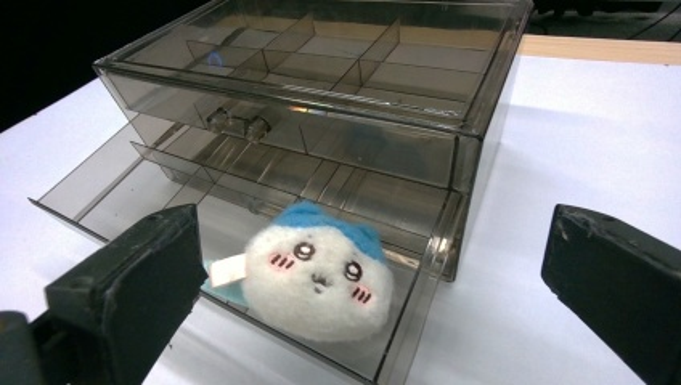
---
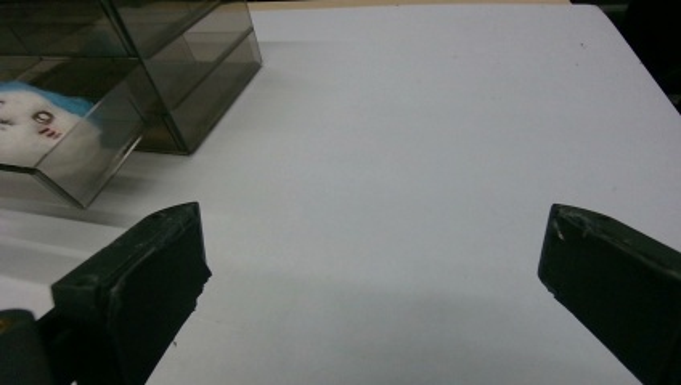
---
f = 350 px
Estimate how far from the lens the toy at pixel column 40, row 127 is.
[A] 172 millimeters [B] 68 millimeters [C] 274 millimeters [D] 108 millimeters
[A]

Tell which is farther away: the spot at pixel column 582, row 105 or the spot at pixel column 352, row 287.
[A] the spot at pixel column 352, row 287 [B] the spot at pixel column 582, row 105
[B]

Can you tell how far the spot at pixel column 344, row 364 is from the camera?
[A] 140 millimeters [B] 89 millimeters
[A]

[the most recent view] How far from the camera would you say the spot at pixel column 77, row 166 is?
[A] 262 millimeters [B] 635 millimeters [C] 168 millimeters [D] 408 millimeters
[C]

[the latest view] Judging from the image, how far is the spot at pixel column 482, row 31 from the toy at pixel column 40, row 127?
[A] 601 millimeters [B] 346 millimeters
[B]

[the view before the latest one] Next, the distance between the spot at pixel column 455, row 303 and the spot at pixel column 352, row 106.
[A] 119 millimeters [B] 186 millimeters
[A]

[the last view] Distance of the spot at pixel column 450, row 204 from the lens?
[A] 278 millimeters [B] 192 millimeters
[B]

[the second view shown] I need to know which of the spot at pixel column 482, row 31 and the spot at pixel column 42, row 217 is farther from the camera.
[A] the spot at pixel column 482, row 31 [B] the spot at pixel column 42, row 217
[A]

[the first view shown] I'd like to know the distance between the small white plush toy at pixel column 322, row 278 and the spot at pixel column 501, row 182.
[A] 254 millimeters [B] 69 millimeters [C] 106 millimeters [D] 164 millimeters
[D]

